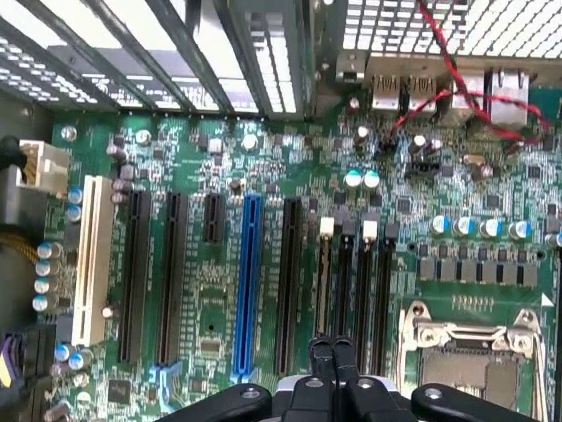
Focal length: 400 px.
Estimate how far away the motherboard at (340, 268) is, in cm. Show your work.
Physical size ~ 26.7 cm
Edge pixels: (53, 286), (558, 255)
Size in the image = sqrt((558 - 53)**2 + (286 - 255)**2) = 506 px
Distance = focal length * physical size / size in the image = 400 * 26.7 / 506 = 21.1 cm
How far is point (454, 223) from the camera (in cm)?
20.3
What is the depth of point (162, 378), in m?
0.19
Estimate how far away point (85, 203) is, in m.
0.20
